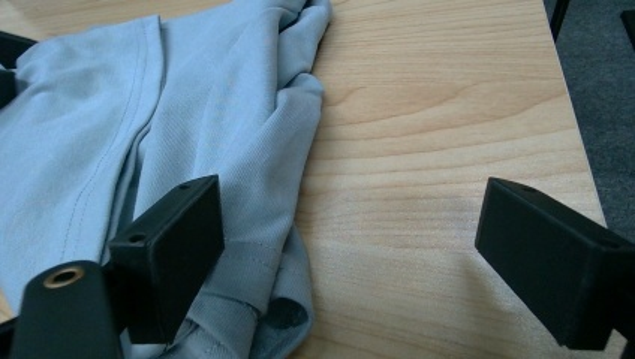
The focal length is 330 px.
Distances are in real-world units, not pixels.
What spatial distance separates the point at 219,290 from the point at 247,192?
0.105ft

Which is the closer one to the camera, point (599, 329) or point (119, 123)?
point (599, 329)

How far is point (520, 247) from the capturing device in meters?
0.077

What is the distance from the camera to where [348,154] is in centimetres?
14.8

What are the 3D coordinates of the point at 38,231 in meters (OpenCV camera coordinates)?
(-0.115, 0.021, 0.133)

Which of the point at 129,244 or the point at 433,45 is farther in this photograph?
the point at 433,45

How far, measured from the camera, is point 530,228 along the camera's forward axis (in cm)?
7.4

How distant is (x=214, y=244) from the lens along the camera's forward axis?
0.306ft

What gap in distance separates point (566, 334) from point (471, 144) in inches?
3.37

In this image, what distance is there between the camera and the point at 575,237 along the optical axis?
2.49 inches

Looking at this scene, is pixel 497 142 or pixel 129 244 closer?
pixel 129 244

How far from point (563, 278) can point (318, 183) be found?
0.094 m

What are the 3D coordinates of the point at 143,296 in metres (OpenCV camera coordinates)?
(-0.035, 0.024, 0.066)

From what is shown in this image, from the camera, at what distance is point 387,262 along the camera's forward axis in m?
0.117

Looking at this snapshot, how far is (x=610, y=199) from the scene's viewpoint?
0.741 m

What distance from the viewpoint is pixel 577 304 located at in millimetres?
63

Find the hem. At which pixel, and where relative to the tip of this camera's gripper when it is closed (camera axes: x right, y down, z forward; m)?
[256, 259], offset (-0.027, 0.016, -0.014)

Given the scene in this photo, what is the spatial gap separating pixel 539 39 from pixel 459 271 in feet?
0.423
